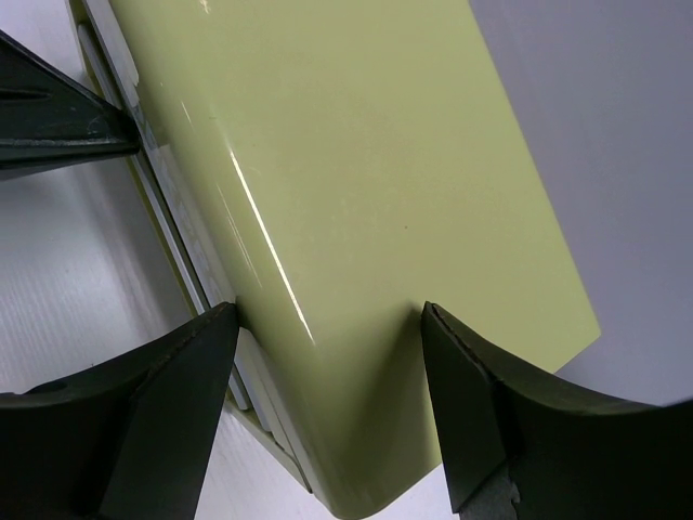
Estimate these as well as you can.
(1) i need the depth for point (244, 130)
Solution: Around 0.135 meters
(2) i need the depth for point (213, 95)
Solution: Around 0.132 meters
(3) i need the depth for point (41, 196)
Solution: Around 0.284 meters
(4) i need the depth for point (380, 272)
Solution: Around 0.147 meters
(5) i need the depth for point (559, 341)
Solution: Around 0.177 meters
(6) i need the depth for point (335, 402)
Solution: Around 0.134 meters
